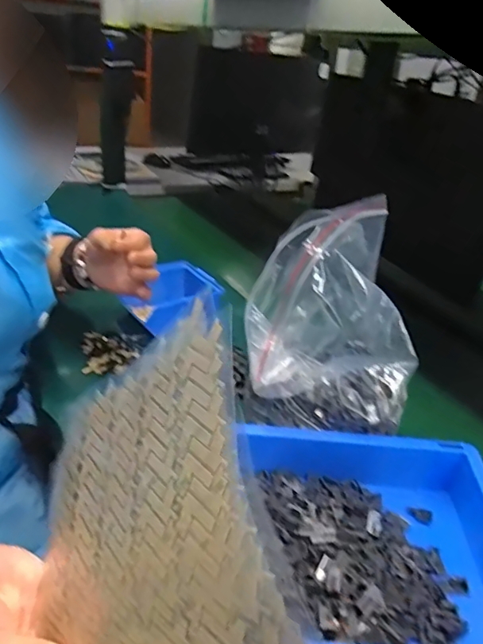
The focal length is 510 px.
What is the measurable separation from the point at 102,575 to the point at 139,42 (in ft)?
3.99

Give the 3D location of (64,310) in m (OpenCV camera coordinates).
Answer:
(-0.280, -0.018, 0.807)

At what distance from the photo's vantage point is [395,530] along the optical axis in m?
0.44

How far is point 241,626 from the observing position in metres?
0.18

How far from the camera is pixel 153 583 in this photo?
219 millimetres

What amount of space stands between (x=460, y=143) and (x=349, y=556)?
719 millimetres

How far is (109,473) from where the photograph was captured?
0.27 metres

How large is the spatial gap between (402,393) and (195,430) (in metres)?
0.33

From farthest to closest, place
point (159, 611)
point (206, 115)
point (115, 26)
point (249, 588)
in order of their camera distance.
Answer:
point (206, 115) → point (115, 26) → point (159, 611) → point (249, 588)

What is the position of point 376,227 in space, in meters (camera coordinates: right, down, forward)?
(0.128, -0.090, 0.485)

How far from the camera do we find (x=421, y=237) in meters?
0.96

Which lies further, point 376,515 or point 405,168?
point 405,168

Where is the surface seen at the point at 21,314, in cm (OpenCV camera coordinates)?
(-23.5, -0.8, 54.5)

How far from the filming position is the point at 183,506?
0.710ft

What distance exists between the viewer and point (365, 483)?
493 mm

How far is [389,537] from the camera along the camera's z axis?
0.44m

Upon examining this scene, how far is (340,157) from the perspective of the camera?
1022 millimetres

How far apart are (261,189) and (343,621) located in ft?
4.44

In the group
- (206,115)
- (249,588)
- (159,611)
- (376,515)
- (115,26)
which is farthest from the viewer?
(206,115)

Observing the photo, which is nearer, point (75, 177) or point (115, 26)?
point (115, 26)

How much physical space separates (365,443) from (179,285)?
1.447 ft

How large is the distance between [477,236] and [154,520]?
2.635 ft

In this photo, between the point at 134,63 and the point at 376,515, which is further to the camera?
the point at 134,63
